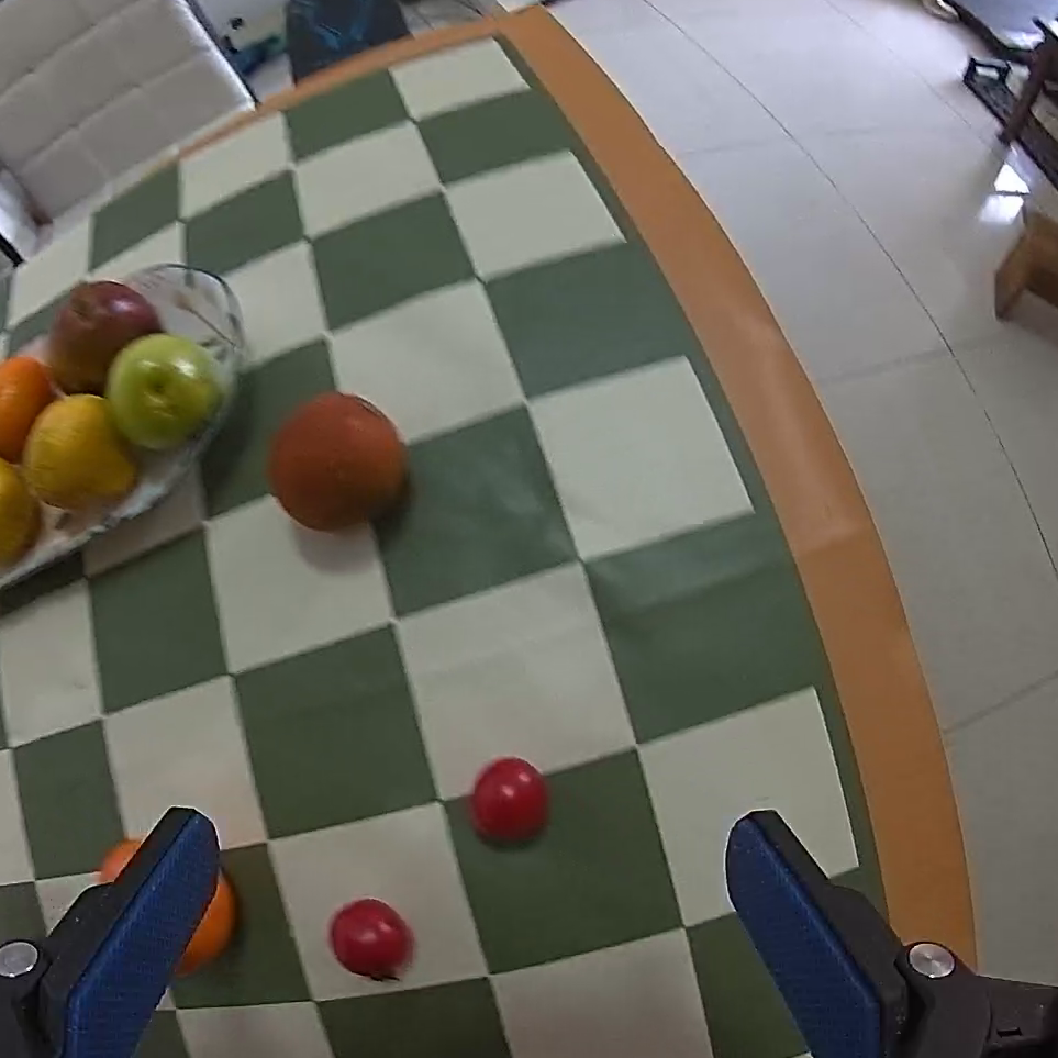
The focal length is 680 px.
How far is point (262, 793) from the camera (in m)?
0.280
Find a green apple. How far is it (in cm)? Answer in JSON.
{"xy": [163, 389], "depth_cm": 25.9}
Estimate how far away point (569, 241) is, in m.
0.294
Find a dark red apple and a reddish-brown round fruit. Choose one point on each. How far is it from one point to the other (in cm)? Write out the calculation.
Dark red apple: at (101, 321), depth ≈ 27.5 cm
Reddish-brown round fruit: at (336, 475), depth ≈ 24.7 cm
Difference in the image plane ≈ 16.3 cm
Depth difference = 27.5 − 24.7 = 2.8 cm
Distance = √(difference in the image plane² + depth difference²) = √(16.3² + 2.8²) = 16.5 cm
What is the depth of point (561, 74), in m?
0.316
